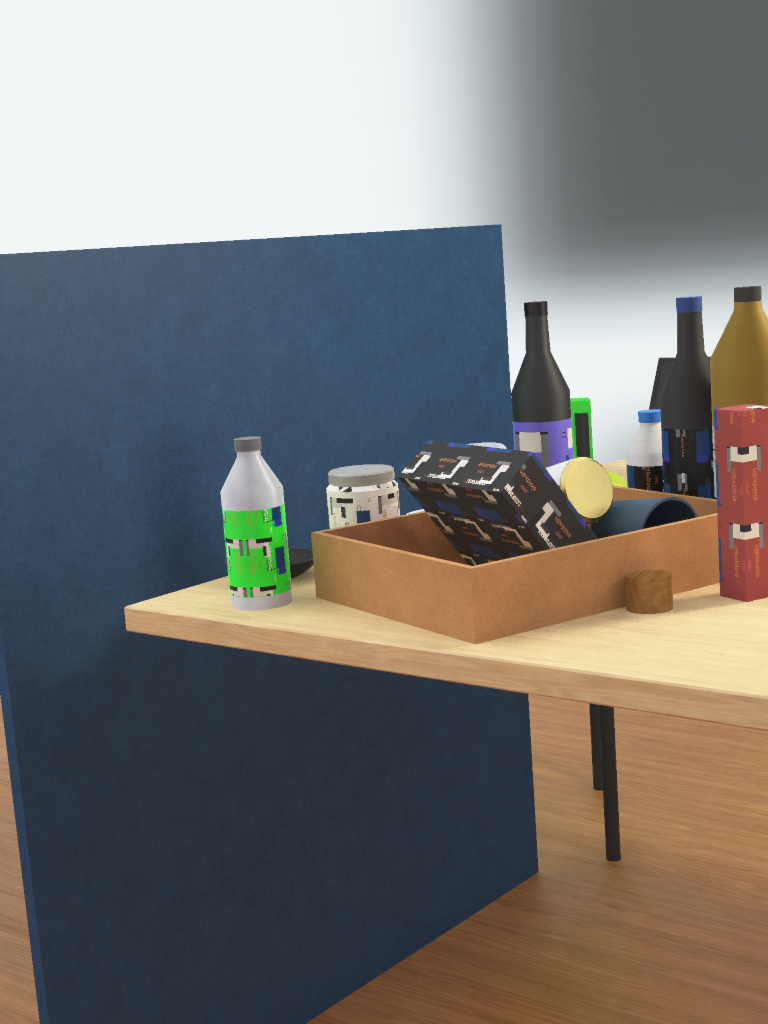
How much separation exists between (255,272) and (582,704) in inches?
78.70

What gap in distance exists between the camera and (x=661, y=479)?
1.858 m

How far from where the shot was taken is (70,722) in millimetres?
1967

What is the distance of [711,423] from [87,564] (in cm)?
81.9

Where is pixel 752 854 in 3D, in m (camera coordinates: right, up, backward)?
(0.702, -0.652, -2.872)

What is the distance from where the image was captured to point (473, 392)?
2.617 m

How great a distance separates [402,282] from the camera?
8.037 ft

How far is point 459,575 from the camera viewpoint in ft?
4.801

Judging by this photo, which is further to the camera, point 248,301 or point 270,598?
point 248,301

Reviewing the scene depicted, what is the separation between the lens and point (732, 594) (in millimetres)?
1560

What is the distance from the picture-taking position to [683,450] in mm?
1764

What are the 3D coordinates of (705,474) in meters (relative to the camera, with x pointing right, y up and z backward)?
(0.376, 0.044, -1.764)

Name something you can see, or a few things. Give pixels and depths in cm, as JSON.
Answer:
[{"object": "cylinder", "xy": [649, 591], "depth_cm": 152.1}, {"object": "bottle", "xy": [255, 532], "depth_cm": 165.0}]

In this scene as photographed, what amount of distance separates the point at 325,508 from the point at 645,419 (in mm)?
635

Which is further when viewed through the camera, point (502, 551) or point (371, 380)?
point (371, 380)

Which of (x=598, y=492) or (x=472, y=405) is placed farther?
(x=472, y=405)

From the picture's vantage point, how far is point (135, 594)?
6.700 feet

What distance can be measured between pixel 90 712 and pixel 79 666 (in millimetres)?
66
